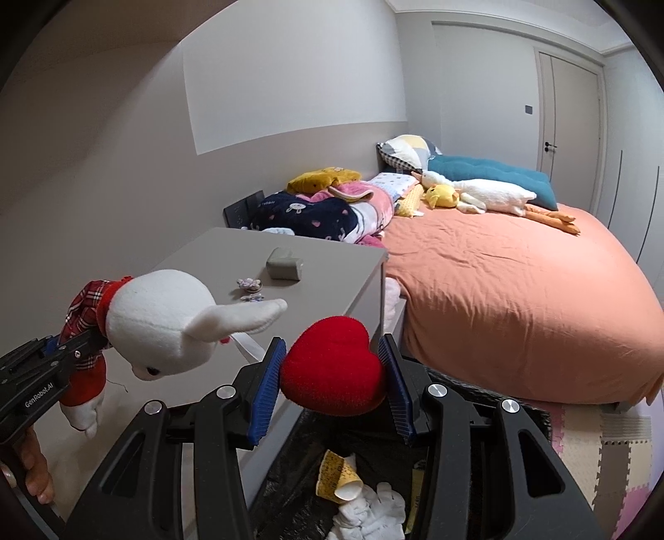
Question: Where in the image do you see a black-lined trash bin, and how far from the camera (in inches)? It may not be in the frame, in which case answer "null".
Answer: (374, 470), 14.7 inches

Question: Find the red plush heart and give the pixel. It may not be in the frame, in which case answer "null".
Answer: (332, 366)

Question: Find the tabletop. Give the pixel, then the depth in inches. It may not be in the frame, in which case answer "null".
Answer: (332, 266), 17.3 inches

